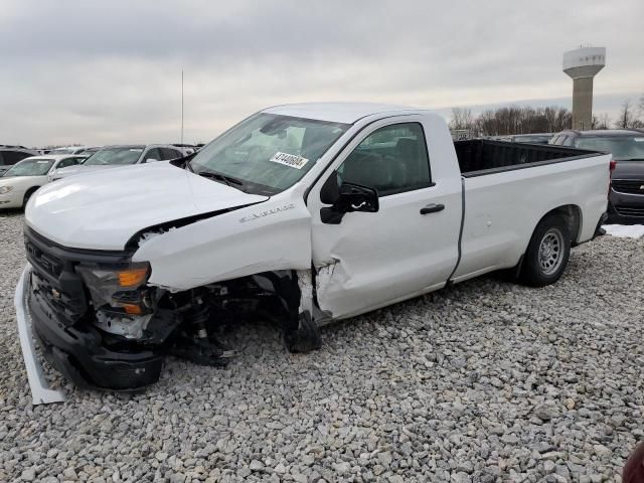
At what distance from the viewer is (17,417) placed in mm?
3203

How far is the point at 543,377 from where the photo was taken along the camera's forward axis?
3736 millimetres

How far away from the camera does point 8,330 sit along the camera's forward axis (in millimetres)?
4395

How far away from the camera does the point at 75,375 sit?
125 inches

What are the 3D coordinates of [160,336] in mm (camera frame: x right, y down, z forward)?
(-1019, 600, 3289)

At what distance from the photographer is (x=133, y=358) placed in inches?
129

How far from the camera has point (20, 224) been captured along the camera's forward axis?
11453mm

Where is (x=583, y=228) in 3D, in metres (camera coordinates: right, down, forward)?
(2.87, -0.14, 5.72)

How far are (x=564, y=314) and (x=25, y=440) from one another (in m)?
4.37

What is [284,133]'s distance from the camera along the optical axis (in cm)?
430

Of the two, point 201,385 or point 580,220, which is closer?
point 201,385

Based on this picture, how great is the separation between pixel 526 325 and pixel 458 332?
66cm

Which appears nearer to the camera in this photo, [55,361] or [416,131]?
[55,361]

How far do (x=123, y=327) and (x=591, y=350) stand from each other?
11.5 ft

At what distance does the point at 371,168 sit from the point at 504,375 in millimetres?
1825

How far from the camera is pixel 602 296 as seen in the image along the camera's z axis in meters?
5.41

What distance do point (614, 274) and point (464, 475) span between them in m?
4.45

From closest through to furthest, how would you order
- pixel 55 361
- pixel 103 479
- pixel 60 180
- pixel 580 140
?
pixel 103 479 → pixel 55 361 → pixel 60 180 → pixel 580 140

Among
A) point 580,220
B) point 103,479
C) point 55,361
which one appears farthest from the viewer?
point 580,220

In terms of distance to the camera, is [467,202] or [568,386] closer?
[568,386]

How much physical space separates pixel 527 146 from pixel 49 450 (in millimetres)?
5772

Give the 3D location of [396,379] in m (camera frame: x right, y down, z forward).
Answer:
(0.53, 0.98, 3.68)

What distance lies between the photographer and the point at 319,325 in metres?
3.89
